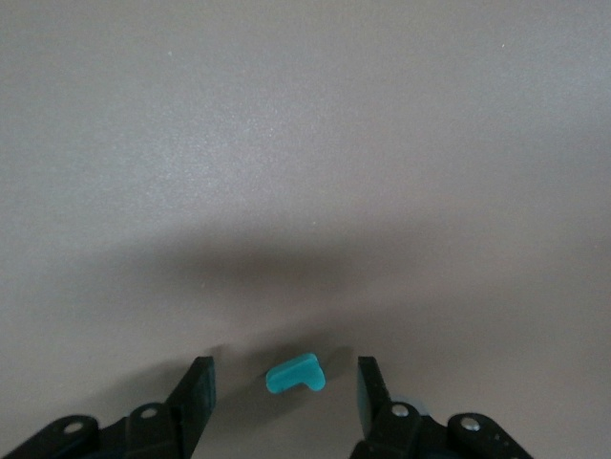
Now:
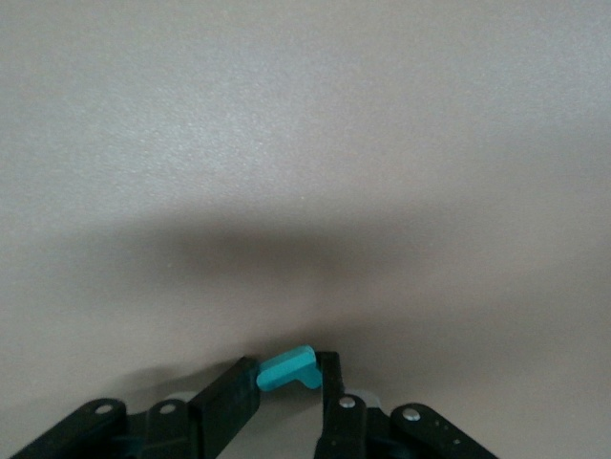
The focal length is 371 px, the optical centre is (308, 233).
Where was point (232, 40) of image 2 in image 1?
[250, 95]
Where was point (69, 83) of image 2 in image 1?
[117, 137]
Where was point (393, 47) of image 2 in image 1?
[385, 93]
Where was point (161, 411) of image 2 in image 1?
on the gripper
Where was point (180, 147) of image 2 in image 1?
[210, 185]
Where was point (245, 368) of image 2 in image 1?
on the gripper
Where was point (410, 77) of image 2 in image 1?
[399, 118]
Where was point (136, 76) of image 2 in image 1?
[172, 128]
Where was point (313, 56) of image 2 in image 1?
[318, 104]
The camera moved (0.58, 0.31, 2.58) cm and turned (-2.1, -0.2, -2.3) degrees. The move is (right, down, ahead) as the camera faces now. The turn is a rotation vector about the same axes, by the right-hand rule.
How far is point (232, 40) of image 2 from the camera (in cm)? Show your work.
In image 1: (250, 95)
Lens distortion: small
Corrected for the turn = (250, 95) rotated by (2.1, 0.2, 2.3) degrees = (256, 77)
Disparity in y = 77 - 40 = 37 px
Pixels from centre = 77 - 233 = -156 px
Depth = (focal length * move down - pixels from centre * move ahead) / disparity = (371 * 0.31 - (-156) * 2.58) / 37 = (115.01 - (-402.48)) / 37 = 517.49 / 37 = 14.0 cm
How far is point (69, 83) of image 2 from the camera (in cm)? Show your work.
In image 1: (117, 137)
Lens distortion: small
Corrected for the turn = (117, 137) rotated by (2.1, 0.2, 2.3) degrees = (121, 115)
Disparity in x = 121 - 69 = 52 px
Pixels from centre = 121 - 308 = -187 px
Depth = (focal length * move right - pixels from centre * move ahead) / disparity = (371 * 0.58 - (-187) * 2.58) / 52 = (215.18 - (-482.46)) / 52 = 697.64 / 52 = 13.4 cm
